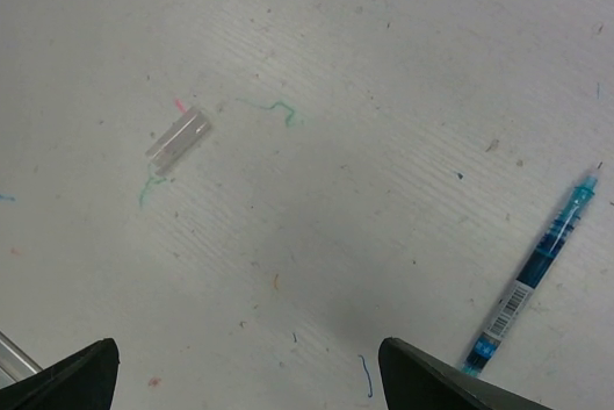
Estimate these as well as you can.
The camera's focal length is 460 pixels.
Estimate how far the blue pen @ (528, 279) sits to the left or right of the gripper tips. Answer in millimetres. No need to be exact.

Right 133 millimetres.

The blue pen @ (528, 279): still ahead of the fingertips after they advance 40 millimetres in the direction they face? Write 1 for yes and 0 for no.

1

